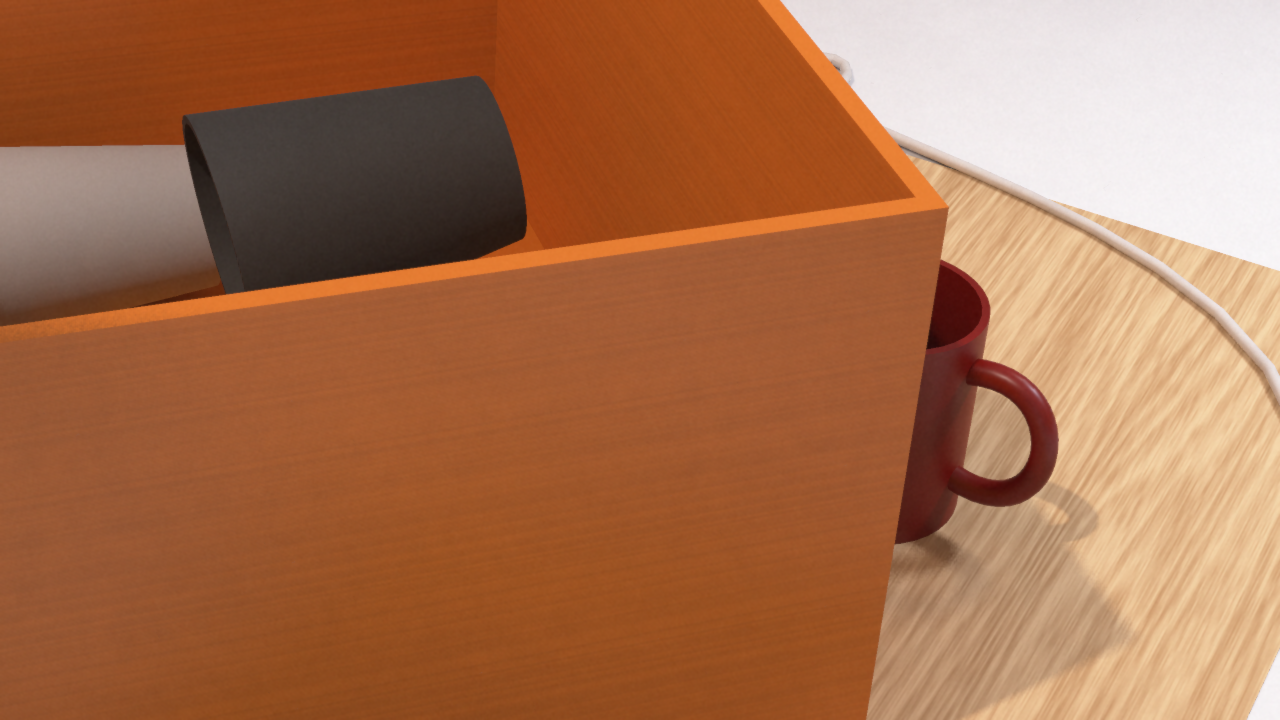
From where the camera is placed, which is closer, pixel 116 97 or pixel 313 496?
pixel 313 496

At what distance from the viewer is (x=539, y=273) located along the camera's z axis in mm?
675

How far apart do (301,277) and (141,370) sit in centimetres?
20.4

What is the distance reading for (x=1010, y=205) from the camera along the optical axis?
1132 mm

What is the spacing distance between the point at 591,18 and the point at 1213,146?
36.5 cm

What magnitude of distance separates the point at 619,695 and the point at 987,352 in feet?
1.038

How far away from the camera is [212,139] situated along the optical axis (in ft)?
2.781

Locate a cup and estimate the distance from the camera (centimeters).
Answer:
[355,183], 85.2 centimeters

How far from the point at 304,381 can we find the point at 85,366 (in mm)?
59

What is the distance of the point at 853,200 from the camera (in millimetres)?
756

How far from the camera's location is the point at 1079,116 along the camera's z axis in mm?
1203

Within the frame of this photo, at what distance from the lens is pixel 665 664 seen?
77.9 cm

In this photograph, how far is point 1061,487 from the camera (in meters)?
0.969

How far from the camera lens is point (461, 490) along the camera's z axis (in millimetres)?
710

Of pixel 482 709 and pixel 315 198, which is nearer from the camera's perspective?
pixel 482 709

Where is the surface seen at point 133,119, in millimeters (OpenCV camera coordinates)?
(-212, -100, 1057)

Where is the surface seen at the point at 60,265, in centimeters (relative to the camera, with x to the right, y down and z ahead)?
(-21.8, -3.6, 95.5)

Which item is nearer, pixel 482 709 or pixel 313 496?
pixel 313 496
